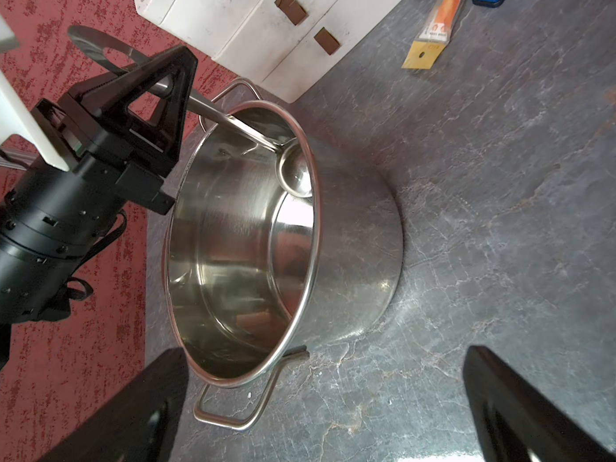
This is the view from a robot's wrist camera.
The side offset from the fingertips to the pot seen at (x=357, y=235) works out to 30mm to the right.
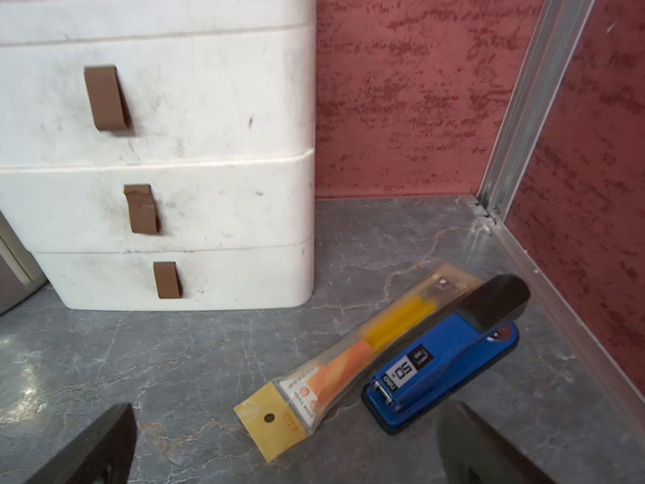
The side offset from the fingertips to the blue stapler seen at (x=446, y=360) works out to 116mm to the right.
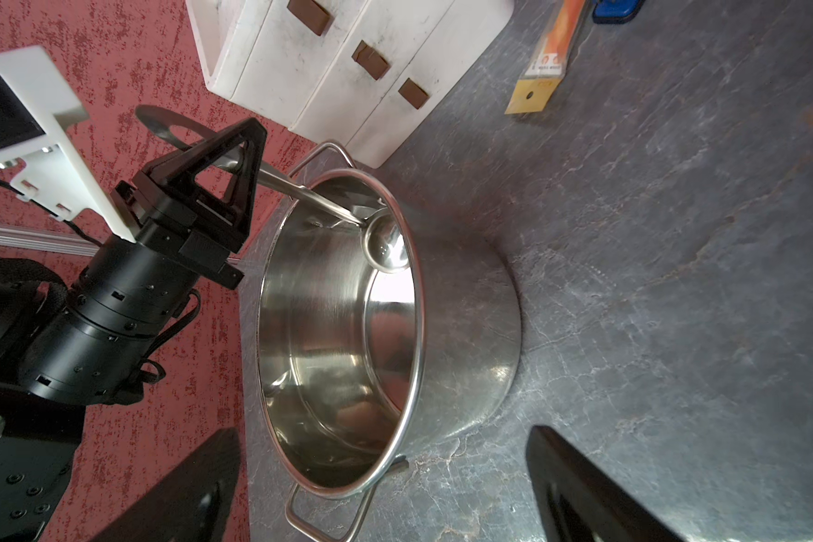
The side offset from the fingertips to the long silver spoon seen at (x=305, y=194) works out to 72mm to the left.
